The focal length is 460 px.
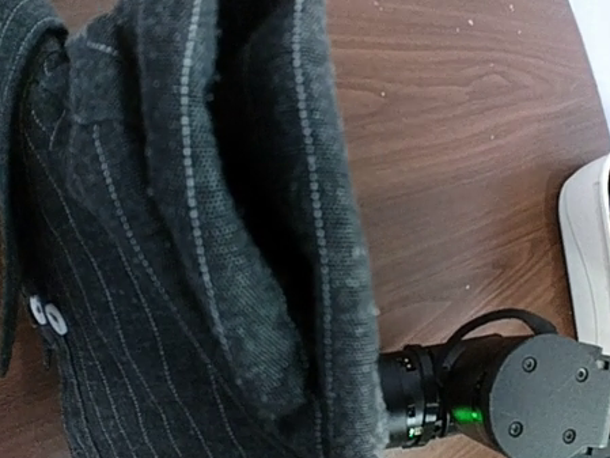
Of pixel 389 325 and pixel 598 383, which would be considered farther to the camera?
pixel 389 325

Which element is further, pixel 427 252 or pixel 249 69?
pixel 427 252

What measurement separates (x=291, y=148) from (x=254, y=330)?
0.030 meters

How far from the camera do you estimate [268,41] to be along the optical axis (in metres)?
0.068

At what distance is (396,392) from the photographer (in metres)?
0.223

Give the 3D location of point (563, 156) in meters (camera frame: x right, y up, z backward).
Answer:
(0.333, 0.096, -0.522)

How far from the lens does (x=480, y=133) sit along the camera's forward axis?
43.6 cm

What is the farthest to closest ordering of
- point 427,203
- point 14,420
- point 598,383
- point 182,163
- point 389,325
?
point 427,203, point 389,325, point 14,420, point 598,383, point 182,163

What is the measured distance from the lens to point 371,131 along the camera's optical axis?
363mm

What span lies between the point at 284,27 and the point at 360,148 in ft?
0.971

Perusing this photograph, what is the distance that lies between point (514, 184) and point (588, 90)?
0.309 meters

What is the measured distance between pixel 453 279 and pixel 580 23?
1.959 feet

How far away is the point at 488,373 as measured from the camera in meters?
0.172

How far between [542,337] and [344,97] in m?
0.247

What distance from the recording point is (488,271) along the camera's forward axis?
0.422 meters

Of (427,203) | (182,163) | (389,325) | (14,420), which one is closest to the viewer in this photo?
(182,163)

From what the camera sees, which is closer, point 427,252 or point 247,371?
point 247,371

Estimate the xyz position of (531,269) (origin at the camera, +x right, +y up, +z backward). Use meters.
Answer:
(0.250, -0.044, -0.461)

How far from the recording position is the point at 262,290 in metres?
0.074

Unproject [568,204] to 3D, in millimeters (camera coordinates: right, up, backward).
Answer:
(310, 31, -476)

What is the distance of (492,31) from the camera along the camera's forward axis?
18.54 inches

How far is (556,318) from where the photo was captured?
483 mm
